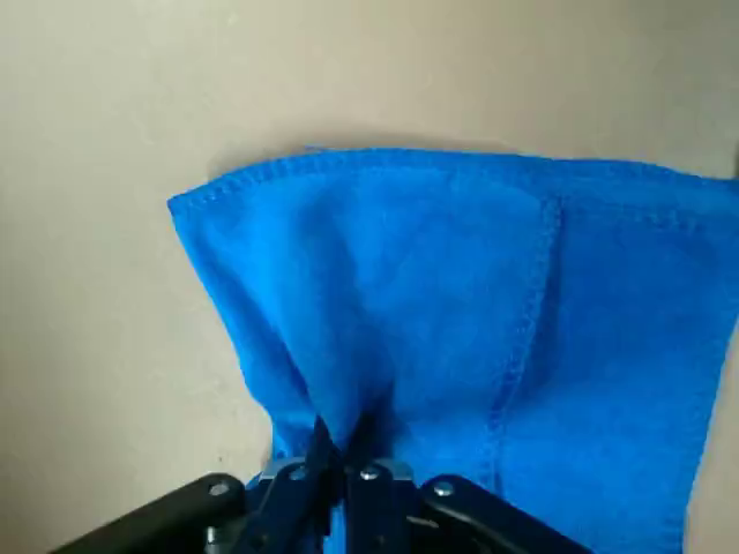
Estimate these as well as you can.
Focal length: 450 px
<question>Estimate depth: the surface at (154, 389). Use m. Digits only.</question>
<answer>0.180</answer>
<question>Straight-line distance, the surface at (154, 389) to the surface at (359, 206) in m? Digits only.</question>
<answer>0.116</answer>
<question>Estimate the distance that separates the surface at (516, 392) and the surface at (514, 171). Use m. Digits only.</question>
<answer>0.074</answer>
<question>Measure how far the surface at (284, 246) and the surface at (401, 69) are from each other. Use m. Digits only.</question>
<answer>0.064</answer>
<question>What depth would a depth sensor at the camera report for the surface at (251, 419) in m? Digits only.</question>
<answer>0.174</answer>
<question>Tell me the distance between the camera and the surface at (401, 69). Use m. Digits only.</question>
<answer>0.135</answer>
